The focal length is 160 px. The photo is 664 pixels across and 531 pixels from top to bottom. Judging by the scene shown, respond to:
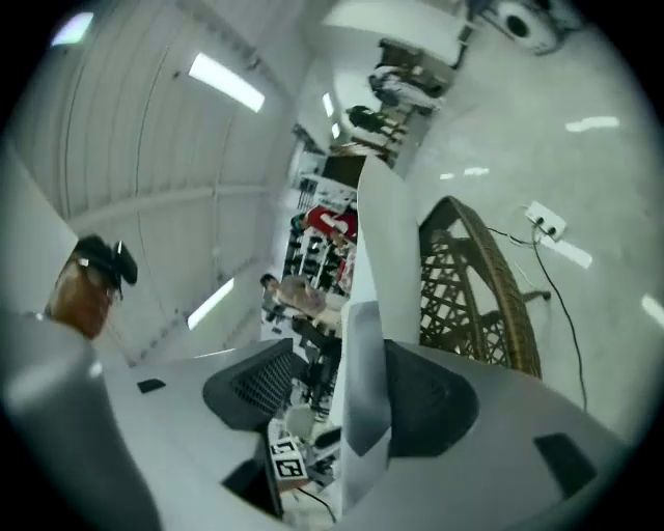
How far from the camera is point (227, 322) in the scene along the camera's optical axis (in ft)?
11.318

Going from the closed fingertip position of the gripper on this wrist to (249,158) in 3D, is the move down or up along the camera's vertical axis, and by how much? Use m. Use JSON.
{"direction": "up", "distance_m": 2.036}

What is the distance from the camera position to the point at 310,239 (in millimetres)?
3045

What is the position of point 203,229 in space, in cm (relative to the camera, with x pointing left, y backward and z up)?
(204.5, -205.4, 55.7)

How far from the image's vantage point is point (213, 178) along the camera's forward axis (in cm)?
183.2

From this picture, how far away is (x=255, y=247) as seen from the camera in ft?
12.923

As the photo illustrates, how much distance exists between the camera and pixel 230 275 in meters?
3.177

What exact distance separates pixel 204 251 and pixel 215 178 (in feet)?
3.910

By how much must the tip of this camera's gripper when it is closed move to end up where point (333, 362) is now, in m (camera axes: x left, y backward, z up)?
(-0.021, -1.644, -1.156)

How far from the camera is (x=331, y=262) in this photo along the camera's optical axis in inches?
128.15

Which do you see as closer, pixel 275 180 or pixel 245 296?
pixel 275 180

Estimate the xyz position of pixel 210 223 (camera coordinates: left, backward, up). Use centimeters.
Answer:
(200.1, -214.2, 67.5)

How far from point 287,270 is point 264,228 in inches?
49.16

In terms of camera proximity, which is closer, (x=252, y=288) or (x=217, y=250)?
(x=217, y=250)

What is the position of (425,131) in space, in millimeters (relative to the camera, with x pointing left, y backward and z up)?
(-1807, -2208, 2585)

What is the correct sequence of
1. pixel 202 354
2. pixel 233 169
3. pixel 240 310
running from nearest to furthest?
pixel 233 169 → pixel 202 354 → pixel 240 310

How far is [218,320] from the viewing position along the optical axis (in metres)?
3.029

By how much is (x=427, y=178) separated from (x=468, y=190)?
102.0 centimetres

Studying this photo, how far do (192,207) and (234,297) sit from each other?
99.89 inches

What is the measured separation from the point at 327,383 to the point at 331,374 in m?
0.189

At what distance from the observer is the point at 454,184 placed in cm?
118.2

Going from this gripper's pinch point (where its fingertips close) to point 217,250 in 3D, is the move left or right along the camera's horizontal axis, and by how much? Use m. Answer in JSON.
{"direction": "left", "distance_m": 1.823}

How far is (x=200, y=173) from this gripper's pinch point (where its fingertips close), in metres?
2.659

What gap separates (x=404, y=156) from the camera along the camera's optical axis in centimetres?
266.1

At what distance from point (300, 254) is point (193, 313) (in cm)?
226.5

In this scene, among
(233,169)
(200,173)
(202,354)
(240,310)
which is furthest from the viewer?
(240,310)
